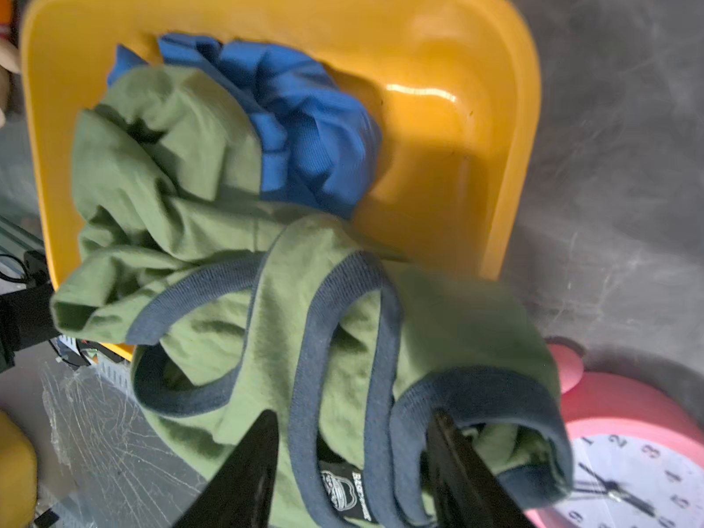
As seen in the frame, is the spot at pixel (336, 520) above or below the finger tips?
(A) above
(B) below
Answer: B
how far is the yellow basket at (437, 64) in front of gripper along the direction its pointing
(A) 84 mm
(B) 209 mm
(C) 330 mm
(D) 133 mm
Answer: D
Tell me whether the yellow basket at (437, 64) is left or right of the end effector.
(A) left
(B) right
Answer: B
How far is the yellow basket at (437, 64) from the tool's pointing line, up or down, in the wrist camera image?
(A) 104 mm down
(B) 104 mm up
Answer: B
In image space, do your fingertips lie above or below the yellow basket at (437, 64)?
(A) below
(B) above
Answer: A
